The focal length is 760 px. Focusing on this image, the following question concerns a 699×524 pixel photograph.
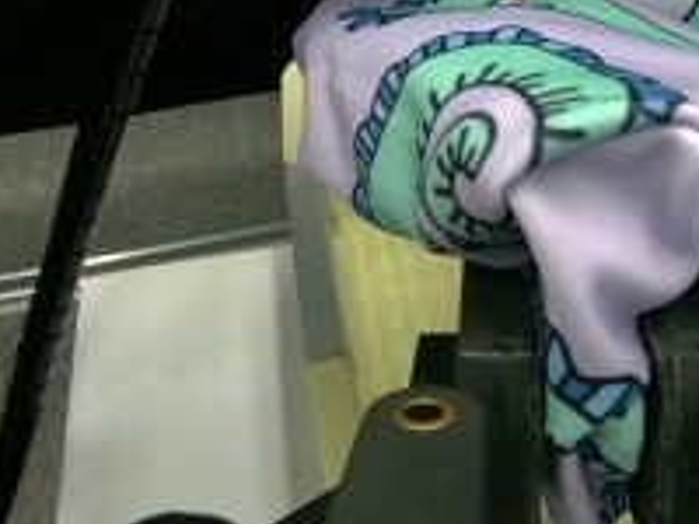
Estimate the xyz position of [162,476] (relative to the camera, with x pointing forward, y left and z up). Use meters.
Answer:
(0.281, 0.062, -0.074)

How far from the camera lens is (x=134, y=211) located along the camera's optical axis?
1371mm

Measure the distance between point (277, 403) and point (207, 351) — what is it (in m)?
0.040

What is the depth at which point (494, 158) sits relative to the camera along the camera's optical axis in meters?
0.077

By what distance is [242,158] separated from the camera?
142.3 cm

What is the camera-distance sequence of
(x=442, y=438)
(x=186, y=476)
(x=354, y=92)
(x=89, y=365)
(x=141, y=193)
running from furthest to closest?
1. (x=141, y=193)
2. (x=89, y=365)
3. (x=186, y=476)
4. (x=354, y=92)
5. (x=442, y=438)

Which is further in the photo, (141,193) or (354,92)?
(141,193)

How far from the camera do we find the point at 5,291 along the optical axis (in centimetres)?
129.5

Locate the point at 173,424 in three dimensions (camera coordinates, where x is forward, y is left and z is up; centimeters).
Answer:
(29.5, 6.2, -5.9)

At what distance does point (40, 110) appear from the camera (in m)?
1.406

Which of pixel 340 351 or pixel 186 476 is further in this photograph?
pixel 186 476

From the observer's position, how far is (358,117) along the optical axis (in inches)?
3.81

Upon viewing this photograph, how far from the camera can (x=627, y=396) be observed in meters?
0.076

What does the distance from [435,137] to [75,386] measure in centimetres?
26.1

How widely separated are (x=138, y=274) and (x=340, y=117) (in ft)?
0.854

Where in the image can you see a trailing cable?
(82, 228)

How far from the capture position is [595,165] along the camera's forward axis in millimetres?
75

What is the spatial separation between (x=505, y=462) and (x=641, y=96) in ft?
0.133
